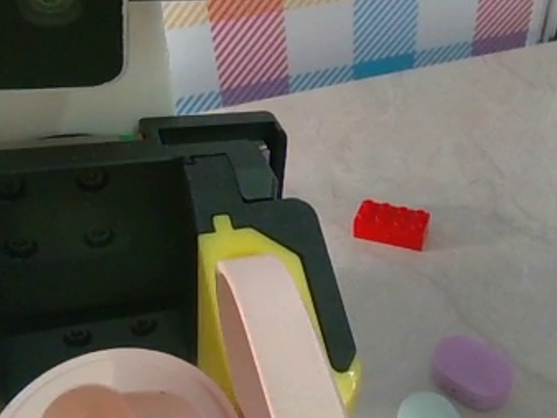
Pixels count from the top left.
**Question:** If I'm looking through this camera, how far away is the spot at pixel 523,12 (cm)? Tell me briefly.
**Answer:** Around 86.9 centimeters.

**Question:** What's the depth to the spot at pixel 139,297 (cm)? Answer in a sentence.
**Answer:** I'd estimate 16.0 centimeters.

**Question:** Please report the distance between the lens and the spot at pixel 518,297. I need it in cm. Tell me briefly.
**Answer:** Roughly 51.8 centimeters from the viewpoint.

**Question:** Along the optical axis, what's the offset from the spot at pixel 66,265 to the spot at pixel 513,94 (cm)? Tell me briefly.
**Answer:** 59.7 centimeters behind.

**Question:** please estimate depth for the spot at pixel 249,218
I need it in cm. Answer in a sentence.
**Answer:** It's about 13.4 centimeters away.

